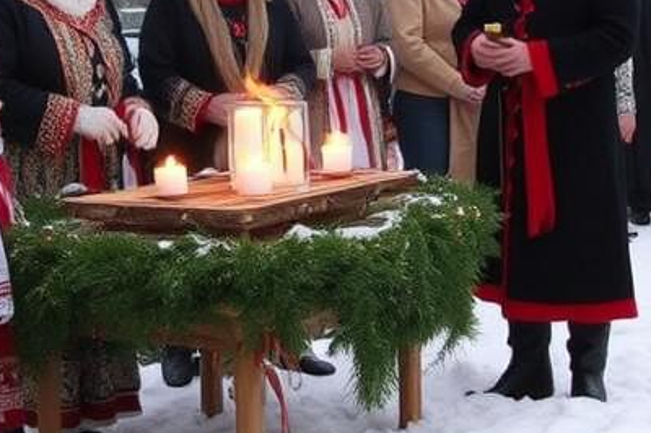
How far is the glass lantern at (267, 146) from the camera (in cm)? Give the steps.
Edge pixels: (266, 97), (266, 193)
Physical span ~ 31.3 cm
Span in the image = 193 - 97 = 96 px
Focal length ~ 1340 px
Distance = focal length * physical span / span in the image = 1340 * 31.3 / 96 = 436.9 cm
